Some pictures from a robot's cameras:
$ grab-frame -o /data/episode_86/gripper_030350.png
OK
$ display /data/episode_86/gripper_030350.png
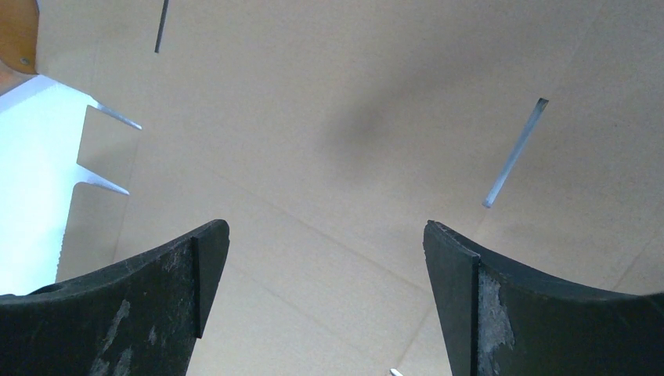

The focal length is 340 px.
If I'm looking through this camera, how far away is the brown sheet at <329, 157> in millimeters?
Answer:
213 millimeters.
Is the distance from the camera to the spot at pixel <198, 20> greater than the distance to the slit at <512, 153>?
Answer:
Yes.
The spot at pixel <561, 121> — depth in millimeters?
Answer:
166 millimeters.
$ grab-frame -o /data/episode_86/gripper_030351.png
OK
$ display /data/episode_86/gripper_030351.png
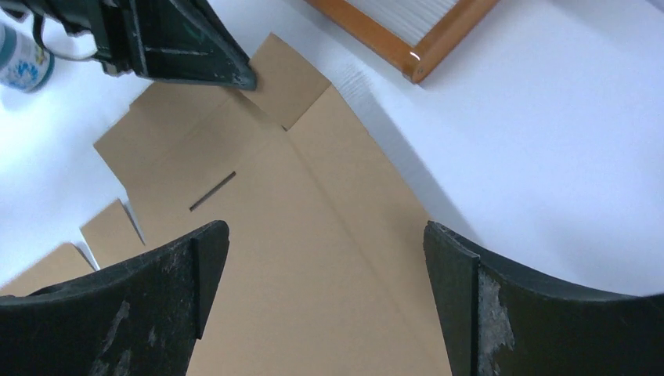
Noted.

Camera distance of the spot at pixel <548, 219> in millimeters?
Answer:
252 millimeters.
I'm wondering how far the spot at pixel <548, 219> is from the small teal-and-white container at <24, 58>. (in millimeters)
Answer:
564 millimeters.
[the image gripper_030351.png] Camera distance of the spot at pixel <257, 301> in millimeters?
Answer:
293 millimeters.
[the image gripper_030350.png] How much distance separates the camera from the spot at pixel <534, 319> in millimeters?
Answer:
65 millimeters.
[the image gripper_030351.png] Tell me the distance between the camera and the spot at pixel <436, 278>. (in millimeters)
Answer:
129 millimeters.
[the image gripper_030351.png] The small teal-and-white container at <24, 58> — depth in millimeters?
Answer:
388 millimeters.
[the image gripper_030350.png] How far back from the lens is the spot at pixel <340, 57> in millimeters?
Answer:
204 millimeters.
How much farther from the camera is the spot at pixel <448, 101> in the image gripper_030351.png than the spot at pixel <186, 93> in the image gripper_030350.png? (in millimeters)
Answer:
38 millimeters.
